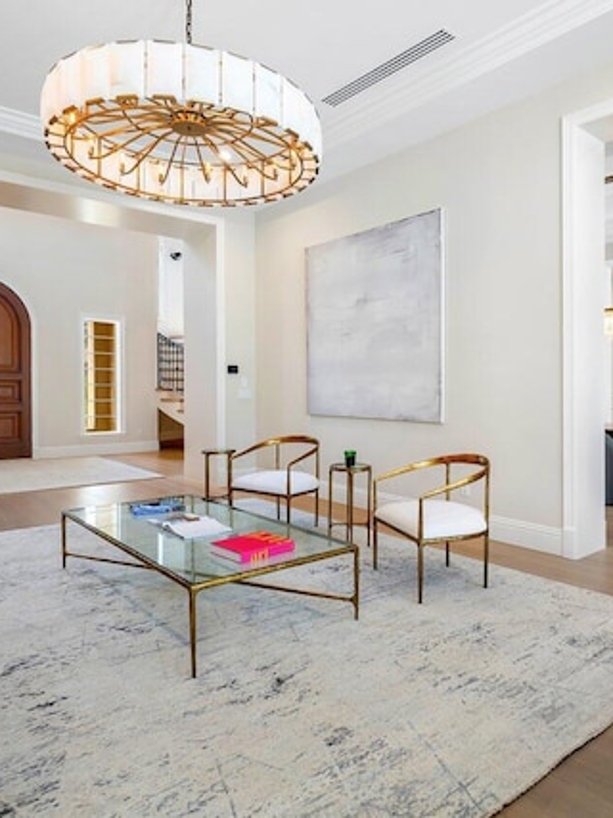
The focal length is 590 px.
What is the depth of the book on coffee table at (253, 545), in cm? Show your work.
Edges: (218, 553), (294, 542)
Physical span ≈ 34.5 cm
Span in the image = √((294 - 218)² + (553 - 542)²) = 77 px
Depth = focal length × physical span / span in the image = 590 × 34.5 / 77 = 264.4 cm
